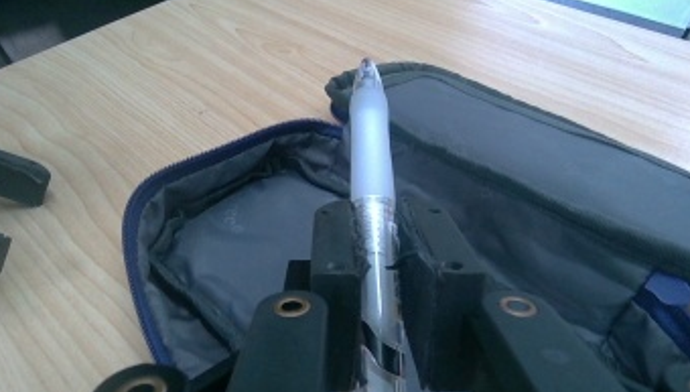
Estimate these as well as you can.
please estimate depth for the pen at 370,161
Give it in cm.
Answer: The camera is 10.7 cm from the pen at 370,161.
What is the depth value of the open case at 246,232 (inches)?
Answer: Somewhere near 8.3 in.
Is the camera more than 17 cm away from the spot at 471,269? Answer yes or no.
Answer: No.
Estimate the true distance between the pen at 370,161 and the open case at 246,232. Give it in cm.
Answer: Close to 12.0 cm.
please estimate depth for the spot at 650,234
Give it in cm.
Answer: About 15.6 cm from the camera.
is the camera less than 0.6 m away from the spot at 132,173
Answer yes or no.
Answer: Yes.
